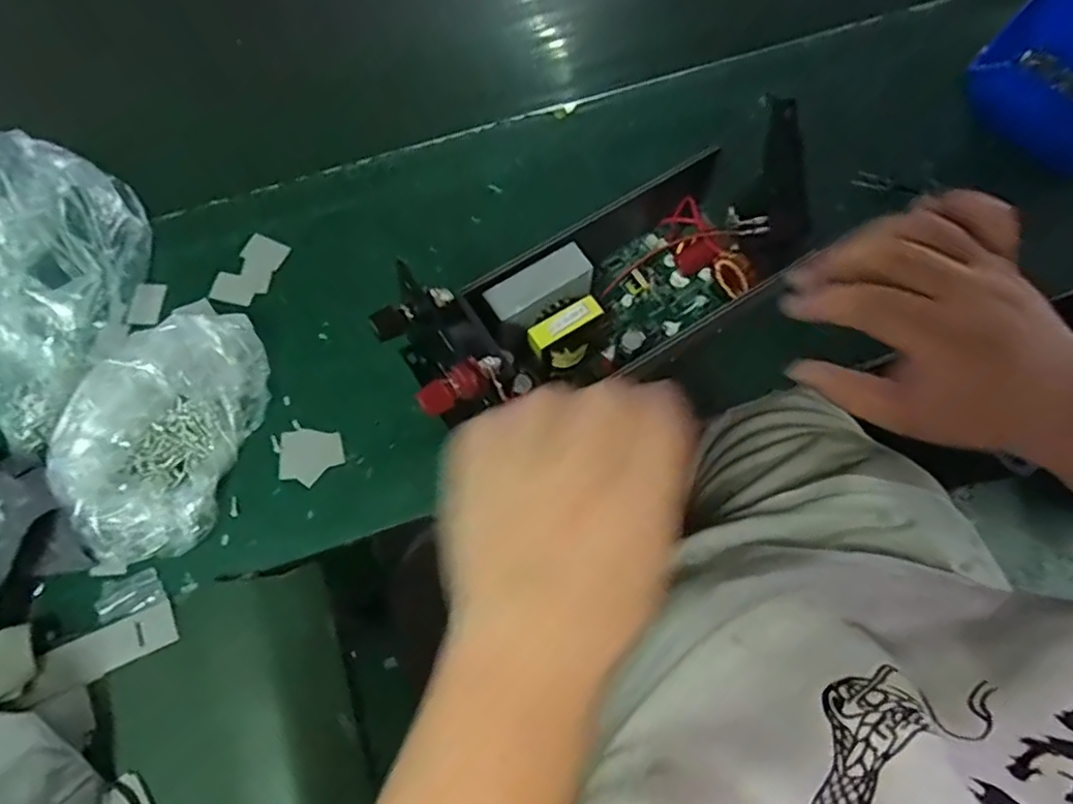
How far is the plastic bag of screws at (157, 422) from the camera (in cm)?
39.8
